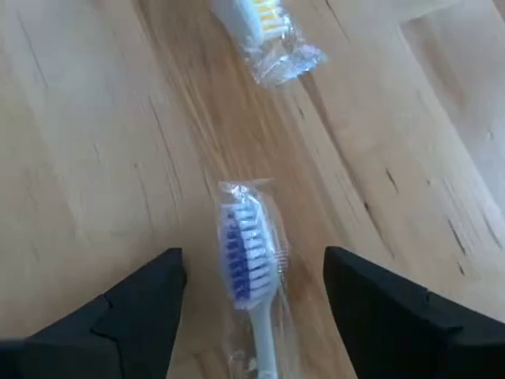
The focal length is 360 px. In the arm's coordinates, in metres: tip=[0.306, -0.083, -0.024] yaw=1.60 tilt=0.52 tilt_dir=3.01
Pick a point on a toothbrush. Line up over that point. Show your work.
Toothbrush: pixel (241, 276)
Where the gripper would land: (259, 258)
Gap right in the picture ≈ -0.008 m
Gap up in the picture ≈ -0.004 m
Picture right, in the arm's axes = (cos(yaw), sin(yaw)) = (cos(1.60), sin(1.60)) = (-0.029, 1.000)
Picture up, in the arm's axes = (-sin(yaw), cos(yaw)) = (-1.000, -0.029)
Move = gap right × picture right + gap up × picture up = -0.008 × (-0.029, 1.000) + (-0.004) × (-1.000, -0.029) = (0.004, -0.008) m
New position = tip + move = (0.306, -0.083) + (0.004, -0.008) = (0.310, -0.091) m
Length of the move = √(0.004² + (-0.008)²) = 0.009 m
Lined up already (within 0.02 m)? 0.009 < 0.02, so yes
